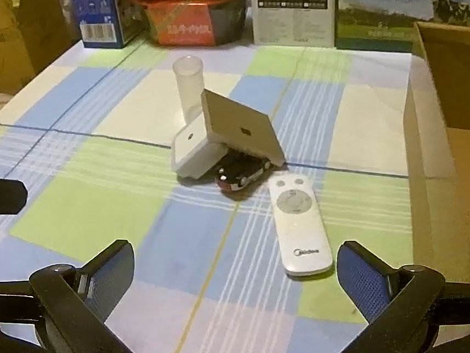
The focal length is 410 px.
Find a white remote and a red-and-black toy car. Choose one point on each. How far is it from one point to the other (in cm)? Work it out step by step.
White remote: at (300, 233), depth ≈ 33.6 cm
Red-and-black toy car: at (243, 176), depth ≈ 39.2 cm
Difference across the image ≈ 6.5 cm
Depth difference = 39.2 - 33.6 = 5.6 cm
Total distance = √(difference across the image² + depth difference²) = √(6.5² + 5.6²) = 8.6 cm
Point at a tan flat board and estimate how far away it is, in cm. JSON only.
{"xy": [243, 126], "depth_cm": 43.0}
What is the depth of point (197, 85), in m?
0.467
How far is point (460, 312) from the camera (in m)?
0.080
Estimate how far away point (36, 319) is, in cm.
8.0
